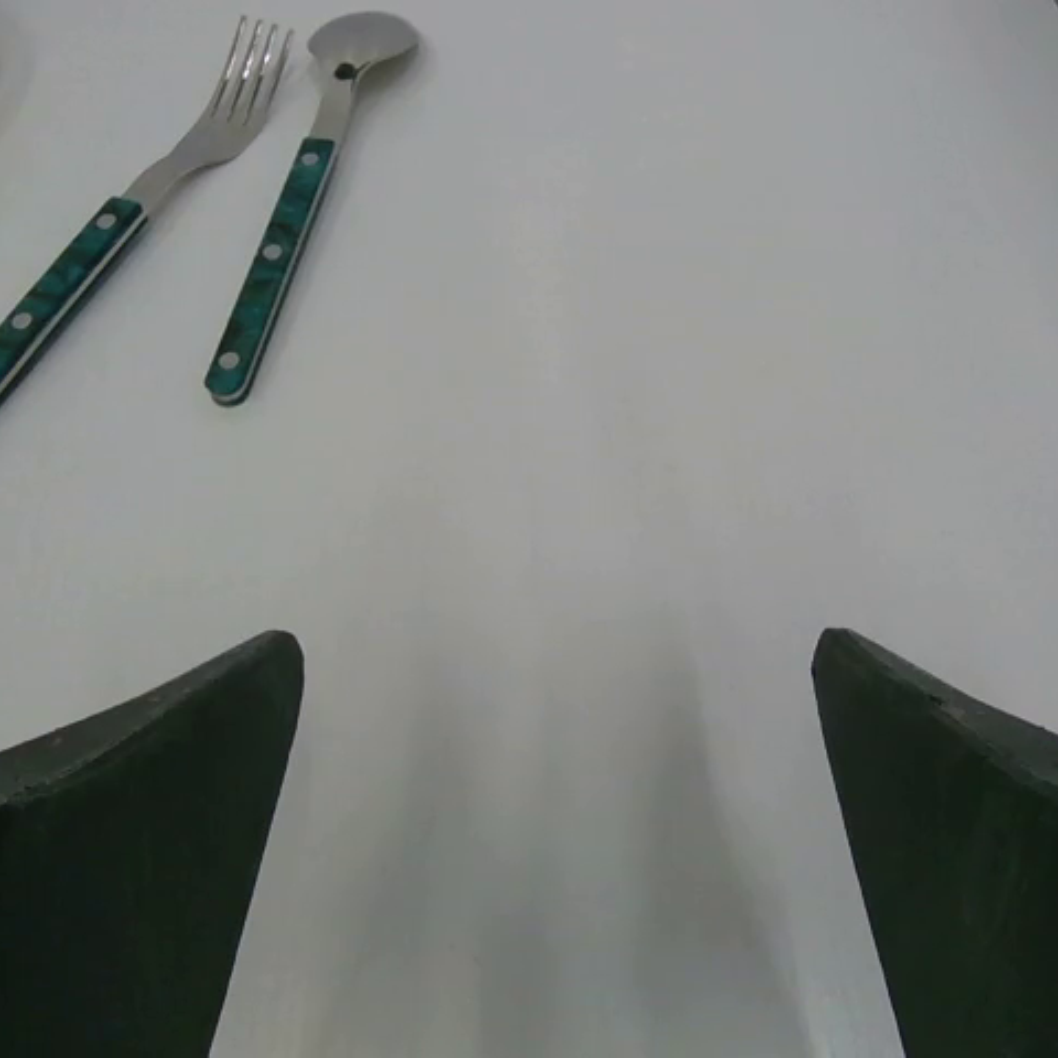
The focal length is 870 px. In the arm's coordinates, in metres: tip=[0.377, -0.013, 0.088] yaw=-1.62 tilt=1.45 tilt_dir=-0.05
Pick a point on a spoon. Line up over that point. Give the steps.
Spoon: pixel (347, 45)
Going straight down, the gripper lands at: (558, 784)
Error right in the picture ≈ -0.087 m
Error up in the picture ≈ 0.288 m
Picture right, in the arm's axes = (cos(yaw), sin(yaw)) = (cos(-1.62), sin(-1.62)) = (-0.049, -0.999)
Picture up, in the arm's axes = (-sin(yaw), cos(yaw)) = (0.999, -0.049)
Move = error right · picture right + error up · picture up = -0.087 · (-0.049, -0.999) + 0.288 · (0.999, -0.049) = (0.292, 0.073) m
Goal = tip + move = (0.377, -0.013) + (0.292, 0.073) = (0.669, 0.060) m
Length of the move = √(0.292² + 0.073²) = 0.301 m
Lined up to begin with (within 0.02 m)? 0.301 ≥ 0.02, so no
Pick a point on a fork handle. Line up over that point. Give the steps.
Fork handle: pixel (29, 329)
Going straight down, the gripper lands at: (558, 784)
Error right in the picture ≈ -0.163 m
Error up in the picture ≈ 0.132 m
Picture right, in the arm's axes = (cos(yaw), sin(yaw)) = (cos(-1.62), sin(-1.62)) = (-0.049, -0.999)
Picture up, in the arm's axes = (-sin(yaw), cos(yaw)) = (0.999, -0.049)
Move = error right · picture right + error up · picture up = -0.163 · (-0.049, -0.999) + 0.132 · (0.999, -0.049) = (0.140, 0.156) m
Goal = tip + move = (0.377, -0.013) + (0.140, 0.156) = (0.517, 0.143) m
Length of the move = √(0.140² + 0.156²) = 0.210 m
Lined up to begin with (within 0.02 m)? 0.210 ≥ 0.02, so no
